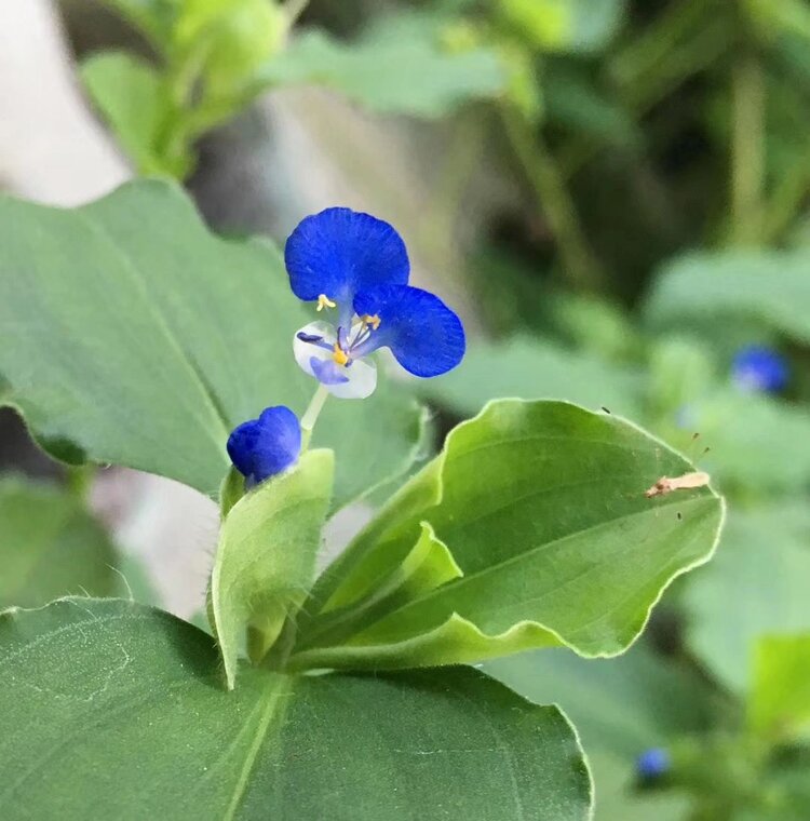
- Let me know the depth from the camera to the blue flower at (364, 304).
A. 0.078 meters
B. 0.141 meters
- B.
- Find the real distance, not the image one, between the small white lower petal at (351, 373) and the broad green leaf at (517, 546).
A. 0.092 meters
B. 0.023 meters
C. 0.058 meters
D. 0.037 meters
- B.
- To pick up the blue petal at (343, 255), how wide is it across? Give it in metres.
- 0.011 meters
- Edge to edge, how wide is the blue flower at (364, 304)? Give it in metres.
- 0.017 meters
